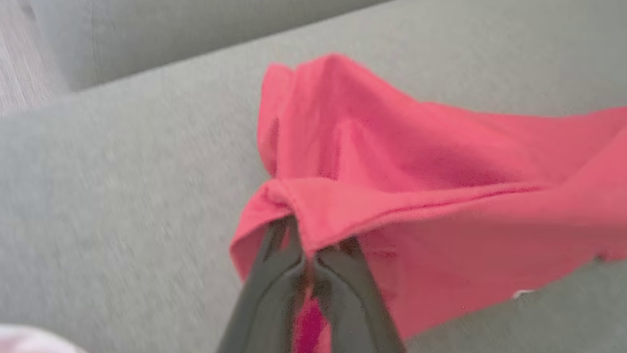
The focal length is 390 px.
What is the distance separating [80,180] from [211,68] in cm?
12.7

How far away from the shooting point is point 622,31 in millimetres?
445

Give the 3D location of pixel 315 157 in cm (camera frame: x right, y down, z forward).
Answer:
(0.1, -1.0, 20.4)

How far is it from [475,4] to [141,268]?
1.346ft

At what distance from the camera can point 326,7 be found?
0.504m

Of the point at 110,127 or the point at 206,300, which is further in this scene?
the point at 110,127

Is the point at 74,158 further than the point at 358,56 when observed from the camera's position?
No

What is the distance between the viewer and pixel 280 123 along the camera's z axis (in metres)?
0.191

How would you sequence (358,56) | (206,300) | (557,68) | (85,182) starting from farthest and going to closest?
(557,68) → (358,56) → (85,182) → (206,300)

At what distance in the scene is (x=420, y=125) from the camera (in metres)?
0.215

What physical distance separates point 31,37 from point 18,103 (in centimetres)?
15.8

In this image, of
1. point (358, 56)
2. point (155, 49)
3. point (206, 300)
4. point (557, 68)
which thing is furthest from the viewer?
point (155, 49)

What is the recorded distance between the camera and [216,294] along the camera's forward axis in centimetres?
20.3

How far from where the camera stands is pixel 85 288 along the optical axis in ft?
0.632

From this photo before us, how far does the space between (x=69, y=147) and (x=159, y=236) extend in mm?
88

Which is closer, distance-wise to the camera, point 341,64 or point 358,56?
point 341,64

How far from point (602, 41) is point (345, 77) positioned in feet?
1.230

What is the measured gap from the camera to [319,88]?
0.678 feet

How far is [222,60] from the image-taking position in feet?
0.998

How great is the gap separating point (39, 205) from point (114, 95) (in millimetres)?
94

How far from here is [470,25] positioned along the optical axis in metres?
0.380

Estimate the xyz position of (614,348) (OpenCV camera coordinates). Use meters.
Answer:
(0.184, 0.105, 0.235)

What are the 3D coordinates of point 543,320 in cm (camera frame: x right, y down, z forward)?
(13.7, 8.6, 23.2)
